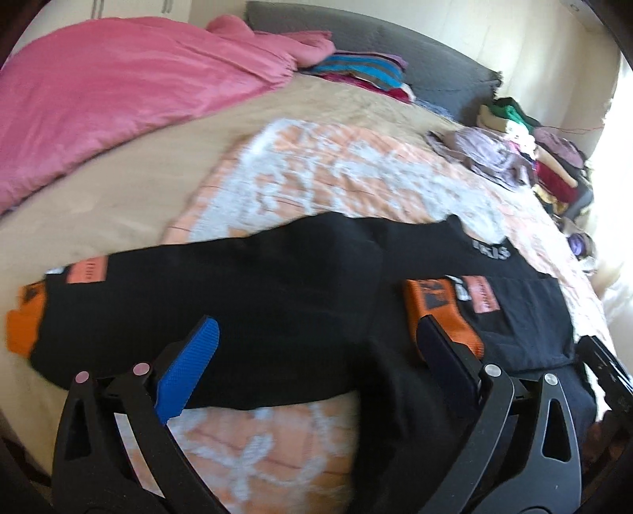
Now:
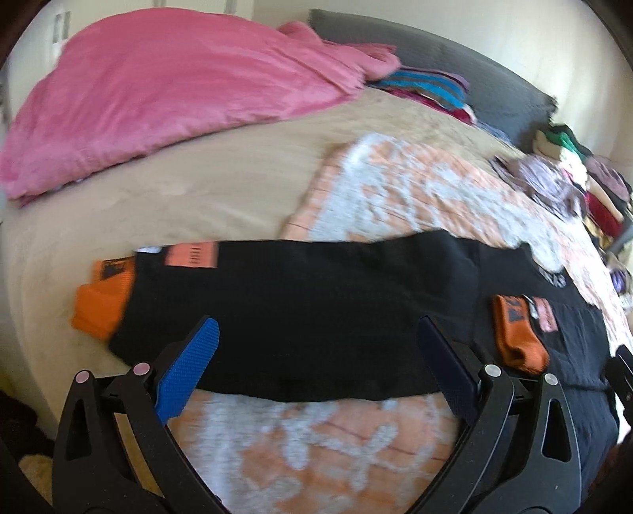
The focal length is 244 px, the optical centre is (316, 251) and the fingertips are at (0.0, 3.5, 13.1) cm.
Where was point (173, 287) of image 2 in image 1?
[74, 304]
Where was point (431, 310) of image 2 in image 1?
[312, 306]
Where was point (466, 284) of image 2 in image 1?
[364, 271]
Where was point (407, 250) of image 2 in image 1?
[285, 239]
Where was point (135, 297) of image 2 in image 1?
[47, 317]
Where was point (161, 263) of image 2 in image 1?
[64, 282]
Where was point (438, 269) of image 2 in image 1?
[325, 258]
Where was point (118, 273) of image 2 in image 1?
[35, 296]
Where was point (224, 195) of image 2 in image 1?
[123, 206]
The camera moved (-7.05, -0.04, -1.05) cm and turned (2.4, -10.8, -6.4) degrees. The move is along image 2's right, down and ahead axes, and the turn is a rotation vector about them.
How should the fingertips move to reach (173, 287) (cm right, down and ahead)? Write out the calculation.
Match in image 1: (74, 304)
Lens distortion: too large to triangulate
Depth by eye ≈ 16.9 cm
Right of the camera ≈ -11.3 cm
Down from the camera ≈ 2.8 cm
From the fingertips = (right, down, depth) - fingertips = (-11.3, 2.8, 16.9) - (0.0, 3.5, 13.1) = (-11.3, -0.7, 3.8) cm
Between the fingers? no
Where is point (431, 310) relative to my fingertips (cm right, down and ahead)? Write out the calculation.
Match in image 1: (312, 306)
Lens distortion: too large to triangulate
Depth by eye ≈ 18.0 cm
Right of the camera ≈ 9.4 cm
Down from the camera ≈ 4.8 cm
From the fingertips = (right, down, depth) - fingertips = (9.4, 4.8, 18.0) - (0.0, 3.5, 13.1) = (9.4, 1.3, 4.9) cm
Between the fingers? no
